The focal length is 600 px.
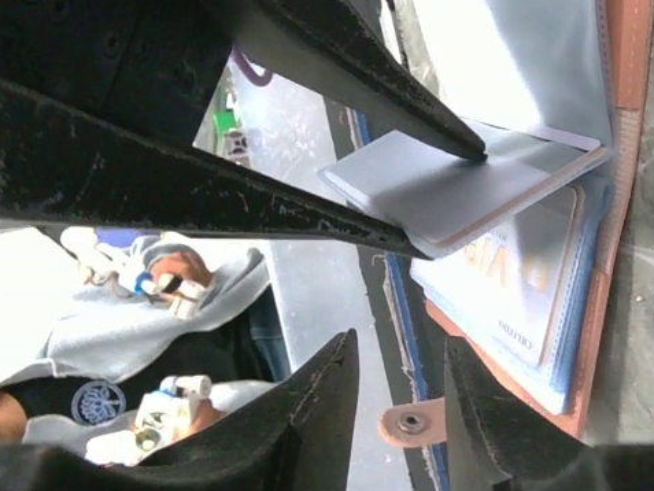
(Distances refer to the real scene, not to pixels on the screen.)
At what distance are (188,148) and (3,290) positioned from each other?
9.417 ft

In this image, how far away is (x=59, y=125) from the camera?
102 millimetres

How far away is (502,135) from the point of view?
0.18m

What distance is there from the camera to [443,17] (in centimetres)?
22.7

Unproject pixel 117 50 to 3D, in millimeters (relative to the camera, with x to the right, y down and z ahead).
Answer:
(-42, -39, 130)

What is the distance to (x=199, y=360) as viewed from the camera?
1.19m

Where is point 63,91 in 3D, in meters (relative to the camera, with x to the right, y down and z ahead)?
(-0.047, -0.028, 0.118)

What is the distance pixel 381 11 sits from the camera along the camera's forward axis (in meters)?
0.28

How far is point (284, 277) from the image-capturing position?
680mm

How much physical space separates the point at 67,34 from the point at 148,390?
1132mm

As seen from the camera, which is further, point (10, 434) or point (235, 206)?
point (10, 434)

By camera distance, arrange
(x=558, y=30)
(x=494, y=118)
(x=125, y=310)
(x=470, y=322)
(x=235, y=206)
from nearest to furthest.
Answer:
(x=235, y=206) < (x=558, y=30) < (x=494, y=118) < (x=470, y=322) < (x=125, y=310)

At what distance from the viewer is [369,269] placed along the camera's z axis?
13.95 inches

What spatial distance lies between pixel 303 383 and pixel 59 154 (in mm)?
55

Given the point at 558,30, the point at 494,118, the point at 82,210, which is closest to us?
the point at 82,210

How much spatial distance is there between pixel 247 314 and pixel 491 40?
3.412ft

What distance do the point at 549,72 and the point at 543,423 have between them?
0.12 meters

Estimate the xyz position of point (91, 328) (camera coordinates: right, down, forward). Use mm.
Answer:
(-437, 158, 1194)

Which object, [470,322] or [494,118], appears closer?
[494,118]

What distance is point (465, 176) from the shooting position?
0.16 meters

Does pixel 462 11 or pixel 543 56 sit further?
pixel 462 11

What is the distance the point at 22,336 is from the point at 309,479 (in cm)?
285.8

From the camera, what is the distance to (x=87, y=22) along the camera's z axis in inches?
4.73
